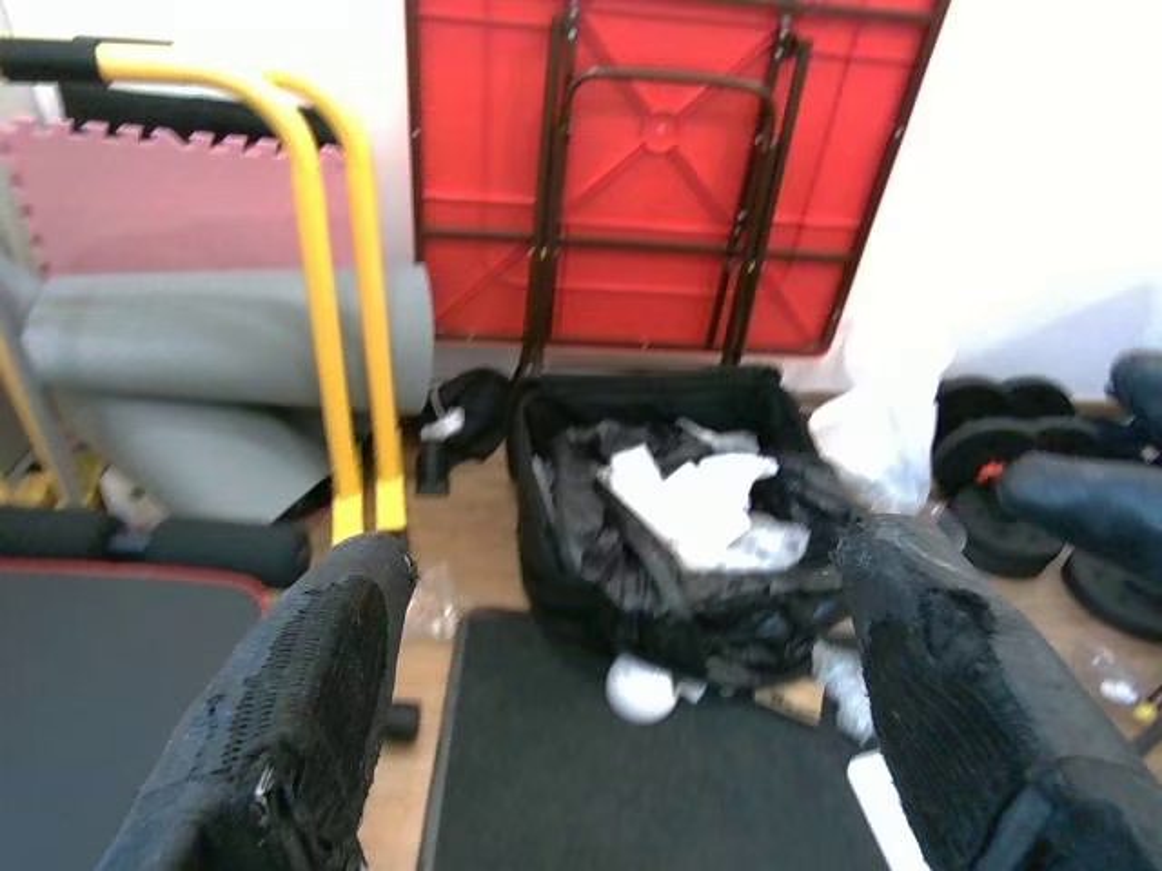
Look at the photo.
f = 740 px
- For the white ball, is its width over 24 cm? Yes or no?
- No
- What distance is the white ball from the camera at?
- Roughly 104.3 cm from the viewpoint.
